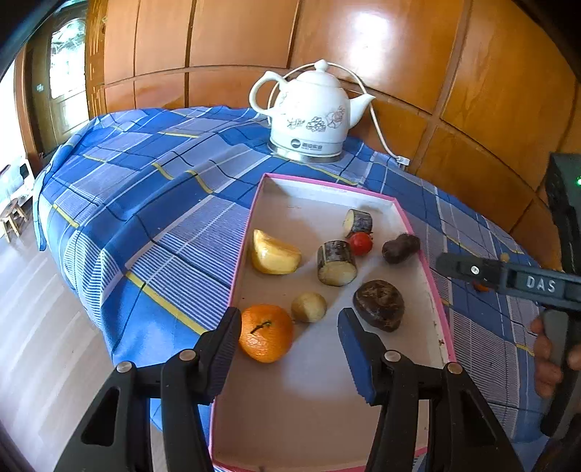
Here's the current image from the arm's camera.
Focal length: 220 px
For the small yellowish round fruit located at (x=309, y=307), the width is one inch.
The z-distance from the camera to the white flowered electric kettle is thirteen inches.
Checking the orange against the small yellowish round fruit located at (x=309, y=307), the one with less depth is the orange.
